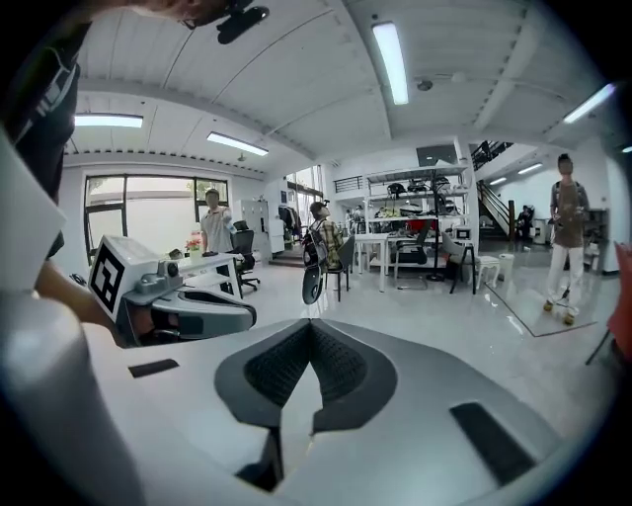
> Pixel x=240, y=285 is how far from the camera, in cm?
around 215.4 centimeters
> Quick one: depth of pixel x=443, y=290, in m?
around 1.613 meters
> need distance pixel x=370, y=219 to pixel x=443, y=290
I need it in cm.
around 165.1 centimeters
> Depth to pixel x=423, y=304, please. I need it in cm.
around 141.8 centimeters
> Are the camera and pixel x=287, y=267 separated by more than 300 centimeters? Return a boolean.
true
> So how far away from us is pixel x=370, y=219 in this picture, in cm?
around 261.4 centimeters
